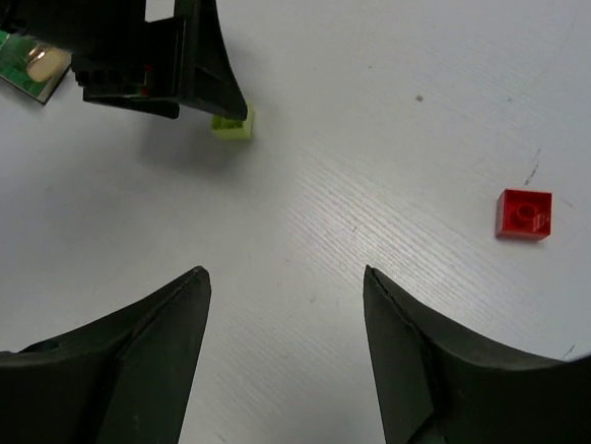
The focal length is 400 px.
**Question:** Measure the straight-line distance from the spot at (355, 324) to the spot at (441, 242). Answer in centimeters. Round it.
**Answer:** Roughly 9 cm.

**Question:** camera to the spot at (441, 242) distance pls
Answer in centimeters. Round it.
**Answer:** 31 cm or so.

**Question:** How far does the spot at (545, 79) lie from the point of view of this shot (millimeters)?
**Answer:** That's 326 mm.

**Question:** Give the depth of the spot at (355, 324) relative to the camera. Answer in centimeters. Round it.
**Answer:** I'd estimate 31 cm.

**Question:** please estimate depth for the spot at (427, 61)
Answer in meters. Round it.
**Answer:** Depth: 0.35 m.

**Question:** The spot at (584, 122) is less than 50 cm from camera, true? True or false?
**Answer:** true

